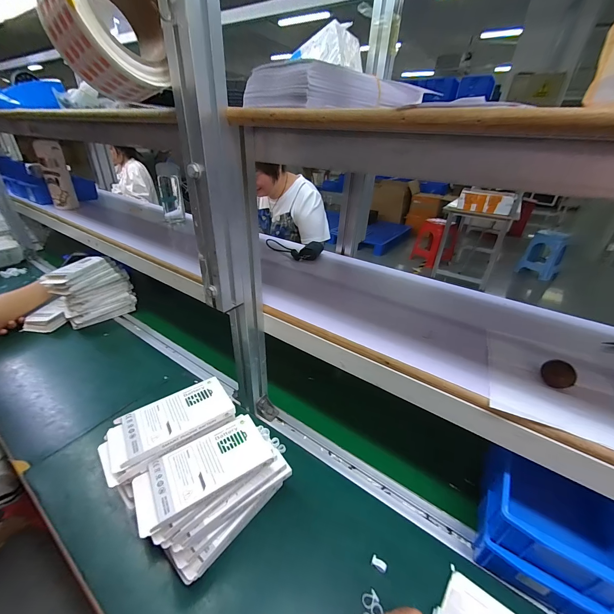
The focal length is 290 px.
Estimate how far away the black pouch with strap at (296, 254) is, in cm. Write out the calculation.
Endpoints: (266, 245), (323, 249)
True size ≈ 13.3 cm
Apparent size = √((323 − 266)² + (249 − 245)²) = 57 px
Depth = focal length × true size ÷ apparent size = 290 × 13.3 ÷ 57 = 67.7 cm
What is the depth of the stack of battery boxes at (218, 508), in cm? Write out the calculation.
Endpoints: (262, 427), (153, 543)
True size ≈ 21.3 cm
Apparent size = √((262 − 153)² + (543 − 427)²) = 159 px
Depth = focal length × true size ÷ apparent size = 290 × 21.3 ÷ 159 = 38.8 cm
